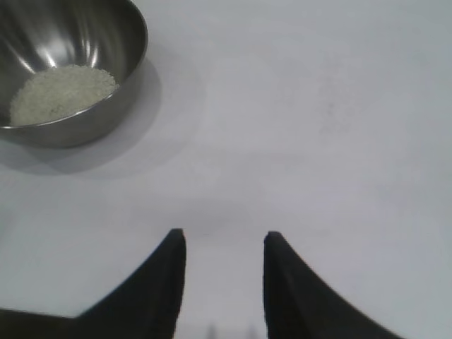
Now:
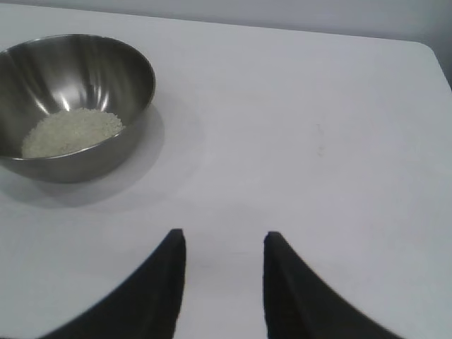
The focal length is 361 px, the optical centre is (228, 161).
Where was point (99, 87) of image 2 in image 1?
[87, 41]
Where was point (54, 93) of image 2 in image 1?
[38, 50]
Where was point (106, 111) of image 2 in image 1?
[97, 68]
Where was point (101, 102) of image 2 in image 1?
[90, 57]
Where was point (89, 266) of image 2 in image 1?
[92, 233]
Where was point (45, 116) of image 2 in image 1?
[32, 75]
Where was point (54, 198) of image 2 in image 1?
[49, 164]
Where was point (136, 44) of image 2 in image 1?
out of view
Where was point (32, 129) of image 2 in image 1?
[20, 90]
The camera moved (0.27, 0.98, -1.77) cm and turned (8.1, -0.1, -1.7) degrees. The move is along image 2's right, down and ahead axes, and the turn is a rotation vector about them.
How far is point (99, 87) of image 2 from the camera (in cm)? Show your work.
In image 1: (87, 41)
Lens distortion: small
With the camera's turn undone = (87, 41) rotated by (-8.1, 0.1, 1.7) degrees = (96, 92)
Disparity in y = 92 - 87 = 5 px, too small to triangulate
Estimated depth ≈ 43.2 cm
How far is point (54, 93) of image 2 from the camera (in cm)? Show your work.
In image 1: (38, 50)
Lens distortion: small
With the camera's turn undone = (38, 50) rotated by (-8.1, 0.1, 1.7) degrees = (48, 99)
Disparity in x = 48 - 54 = -6 px, too small to triangulate
Estimated depth ≈ 42.4 cm
